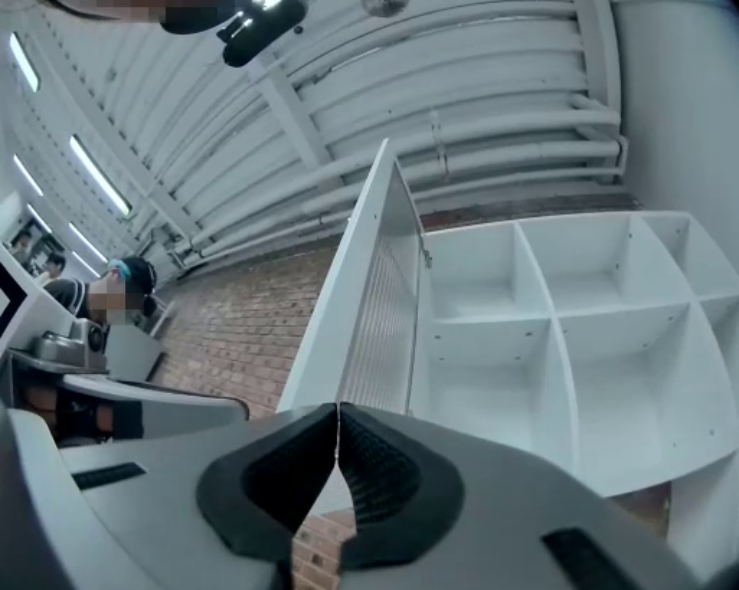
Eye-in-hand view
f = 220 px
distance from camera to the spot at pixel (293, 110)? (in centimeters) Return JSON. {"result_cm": 104.5}
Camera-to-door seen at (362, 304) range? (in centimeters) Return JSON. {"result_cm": 21.3}
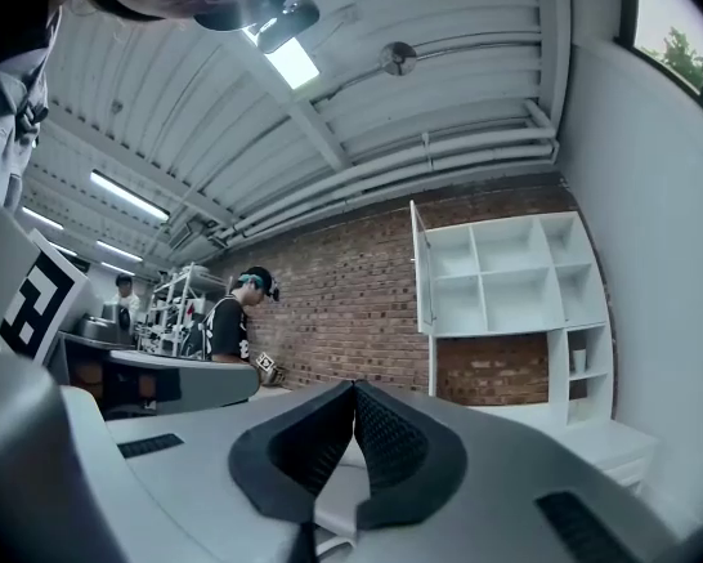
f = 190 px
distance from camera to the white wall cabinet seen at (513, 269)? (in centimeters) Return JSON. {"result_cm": 86.9}
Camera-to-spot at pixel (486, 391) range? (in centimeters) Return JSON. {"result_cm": 97.9}
